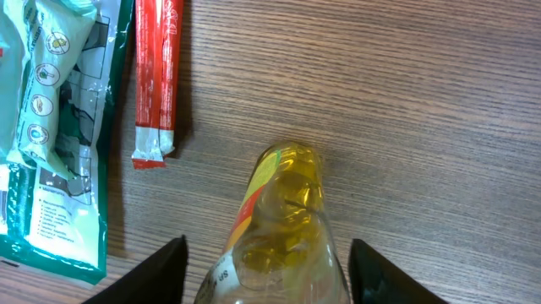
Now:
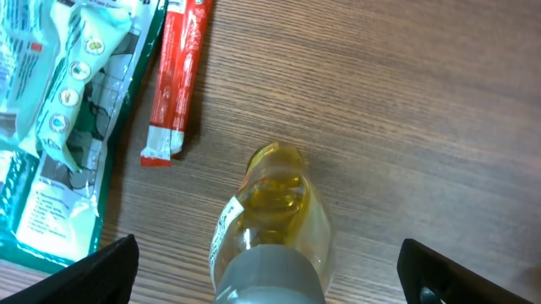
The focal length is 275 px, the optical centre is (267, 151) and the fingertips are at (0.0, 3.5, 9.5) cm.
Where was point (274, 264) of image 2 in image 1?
out of view
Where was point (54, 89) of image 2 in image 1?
[26, 98]
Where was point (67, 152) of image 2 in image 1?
[55, 161]
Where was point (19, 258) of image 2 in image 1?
[37, 262]
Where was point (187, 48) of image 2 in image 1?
[163, 33]
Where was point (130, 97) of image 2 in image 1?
[112, 95]
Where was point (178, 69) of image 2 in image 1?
[157, 59]
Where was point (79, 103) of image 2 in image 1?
[56, 110]
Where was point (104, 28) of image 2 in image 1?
[65, 20]
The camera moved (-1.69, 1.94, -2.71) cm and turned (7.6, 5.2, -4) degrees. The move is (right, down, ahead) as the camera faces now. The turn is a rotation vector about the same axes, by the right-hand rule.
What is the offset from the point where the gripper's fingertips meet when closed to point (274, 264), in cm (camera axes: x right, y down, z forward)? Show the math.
Same point in image 1: out of view, so can't triangulate
Estimated depth: about 7.8 cm
Right of the camera = (x - centre x) * depth / focal length = (274 - 267) * 7.8 / 275 = 0.2 cm
Down from the camera = (y - centre y) * depth / focal length = (264 - 151) * 7.8 / 275 = 3.2 cm
From the fingertips = (right, down, depth) - fingertips = (0.2, 3.2, 7.8) - (0.0, 3.5, 9.5) = (0.2, -0.3, -1.7) cm
Would the fingertips close on that exact spot? yes
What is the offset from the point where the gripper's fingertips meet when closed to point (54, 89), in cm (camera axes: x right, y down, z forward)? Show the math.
Same point in image 1: (26, 98)
Lens distortion: small
With the camera's turn undone = (26, 98) rotated by (-7.6, -5.2, 4) degrees = (-12, 114)
Parallax in x = -12 - 54 = -66 px
Pixels from centre = -12 - 267 = -279 px
Depth = (focal length * move right - pixels from centre * move ahead) / parallax = (275 * (-1.69) - (-279) * (-2.71)) / (-66) = (-464.75 - 756.09) / (-66) = -1220.84 / (-66) = 18.5 cm
Right of the camera: about -14.5 cm
Down from the camera: about -4.2 cm
From the fingertips = (right, down, depth) - fingertips = (-14.5, -4.2, 18.5) - (0.0, 3.5, 9.5) = (-14.5, -7.7, 9.0) cm
Would the fingertips close on that exact spot? no
